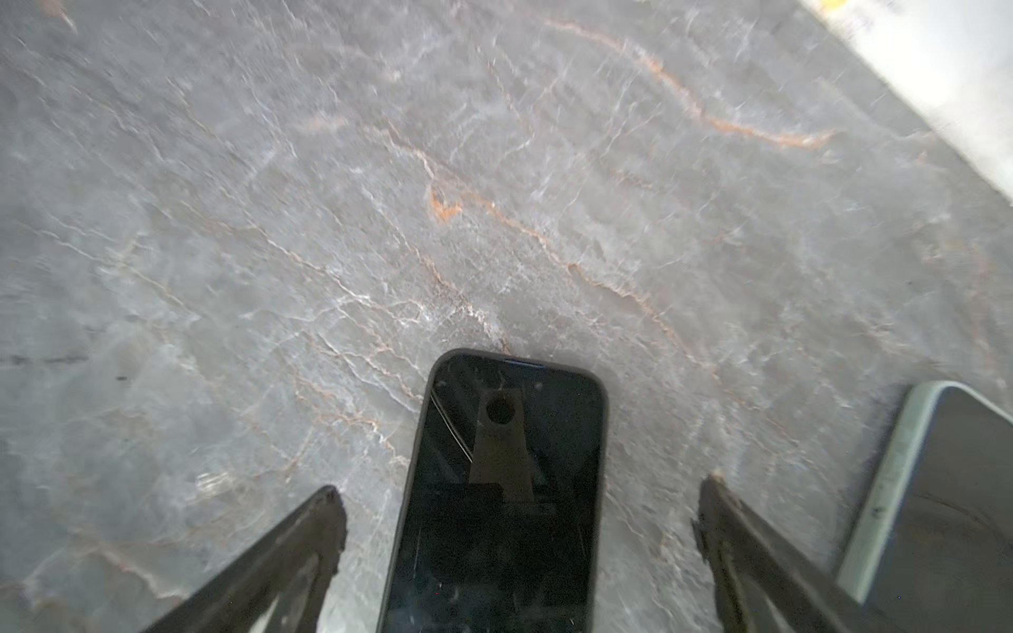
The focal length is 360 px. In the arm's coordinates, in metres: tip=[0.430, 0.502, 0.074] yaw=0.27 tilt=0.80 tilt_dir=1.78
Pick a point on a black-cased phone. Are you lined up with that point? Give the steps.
Black-cased phone: pixel (497, 526)
Spot straight below the gripper: (508, 484)
Offset right in the image ~ -0.004 m
Offset up in the image ~ -0.013 m
Image right, in the arm's axes = (cos(yaw), sin(yaw)) = (cos(0.27), sin(0.27)) = (0.964, 0.267)
Image up, in the arm's axes = (-sin(yaw), cos(yaw)) = (-0.267, 0.964)
Move = offset right * image right + offset up * image up = -0.004 * (0.964, 0.267) + (-0.013) * (-0.267, 0.964) = (0.000, -0.014) m
Target = tip + move = (0.430, 0.502) + (0.000, -0.014) = (0.430, 0.488) m
Length of the move = sqrt(0.000**2 + (-0.014)**2) = 0.014 m
Lined up (within 0.02 m)? 0.014 < 0.02, so yes
